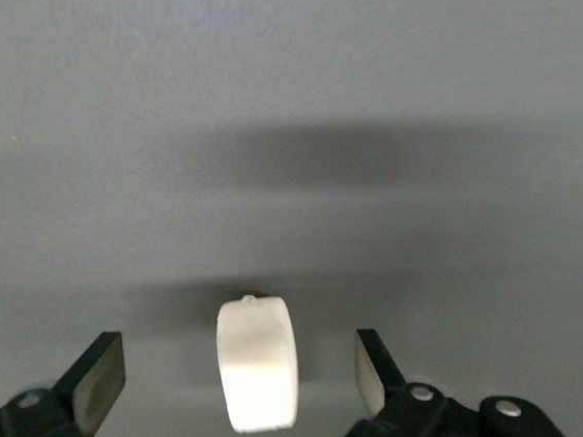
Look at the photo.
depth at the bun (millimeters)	177
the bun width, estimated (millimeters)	37
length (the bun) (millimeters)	63
